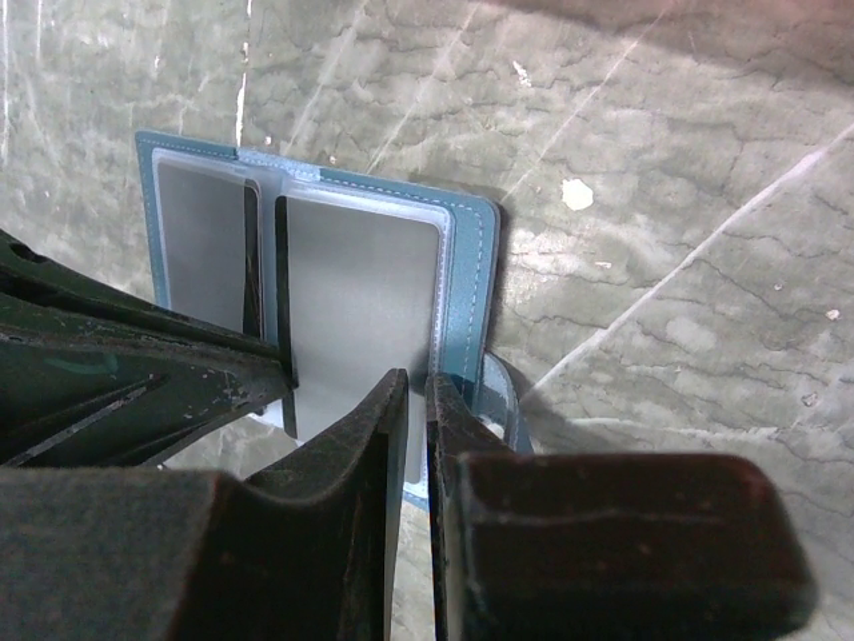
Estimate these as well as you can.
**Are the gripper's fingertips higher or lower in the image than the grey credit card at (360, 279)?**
lower

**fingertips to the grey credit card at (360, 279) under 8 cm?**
yes

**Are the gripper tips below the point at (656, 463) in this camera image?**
no

